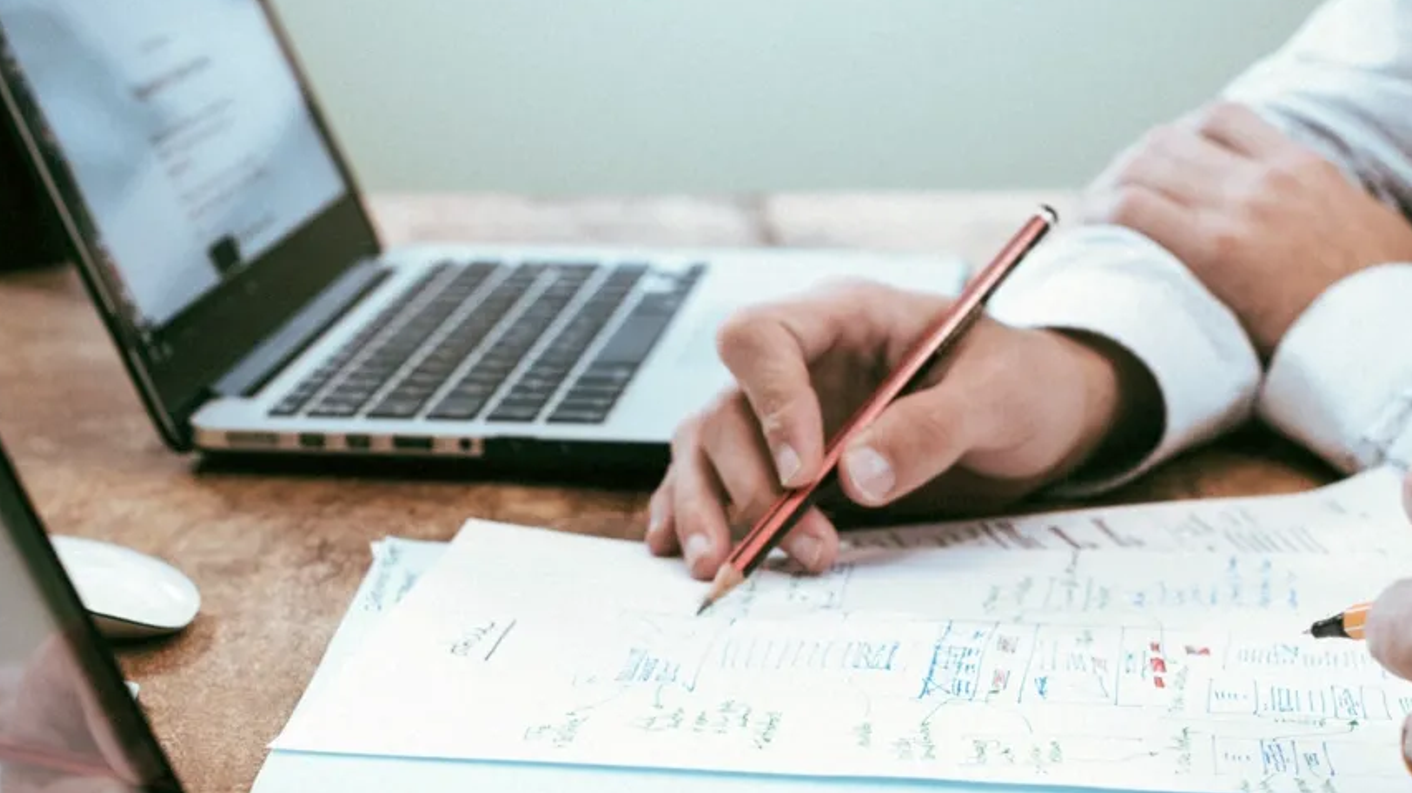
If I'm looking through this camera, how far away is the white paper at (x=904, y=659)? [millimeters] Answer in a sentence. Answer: From where the picture was taken, the white paper at (x=904, y=659) is about 523 mm away.
